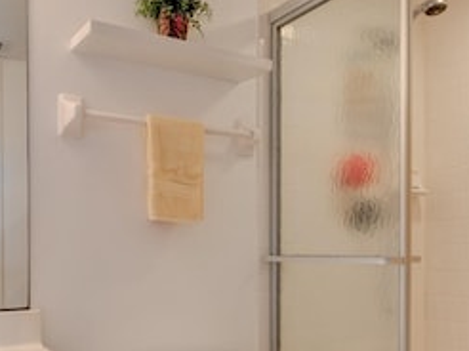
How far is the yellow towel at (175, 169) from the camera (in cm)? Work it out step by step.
Opposite edges: (175, 117), (175, 223)
True size ≈ 32.8 cm
Apparent size = 223 - 117 = 106 px
Focal length ≈ 570 px
Distance from the camera = focal length * true size / apparent size = 570 * 32.8 / 106 = 176.4 cm
